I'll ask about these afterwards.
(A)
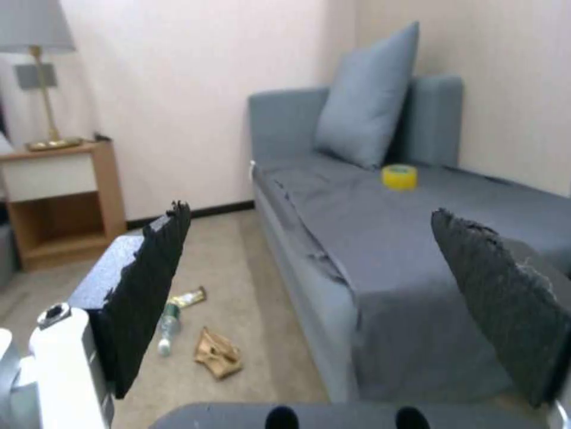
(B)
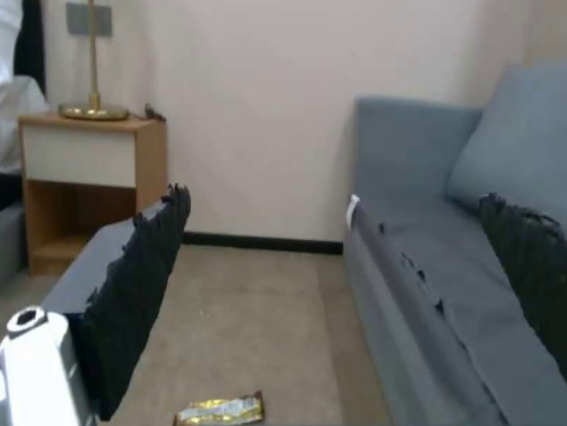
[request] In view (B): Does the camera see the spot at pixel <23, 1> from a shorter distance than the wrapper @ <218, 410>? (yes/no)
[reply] no
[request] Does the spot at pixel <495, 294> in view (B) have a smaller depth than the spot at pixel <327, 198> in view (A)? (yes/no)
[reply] yes
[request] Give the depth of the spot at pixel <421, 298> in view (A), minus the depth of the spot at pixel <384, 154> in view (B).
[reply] -89 cm
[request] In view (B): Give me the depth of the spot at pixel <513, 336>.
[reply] 57 cm
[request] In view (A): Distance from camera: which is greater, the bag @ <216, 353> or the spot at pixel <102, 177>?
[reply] the spot at pixel <102, 177>
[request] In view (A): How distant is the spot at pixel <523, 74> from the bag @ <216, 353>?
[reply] 119 cm
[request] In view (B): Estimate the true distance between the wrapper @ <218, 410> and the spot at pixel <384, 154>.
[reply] 97 cm
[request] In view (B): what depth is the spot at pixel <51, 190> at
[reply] 138 cm
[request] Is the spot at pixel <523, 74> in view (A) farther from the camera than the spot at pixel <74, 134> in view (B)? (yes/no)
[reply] no
